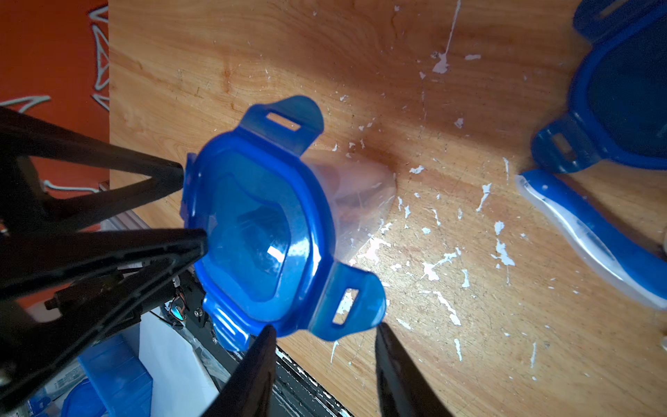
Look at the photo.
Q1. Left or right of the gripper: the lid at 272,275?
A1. left

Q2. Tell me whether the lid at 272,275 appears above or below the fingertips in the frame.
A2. above

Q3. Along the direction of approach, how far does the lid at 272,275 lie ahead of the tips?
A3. 1.7 cm

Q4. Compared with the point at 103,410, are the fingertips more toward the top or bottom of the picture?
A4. top

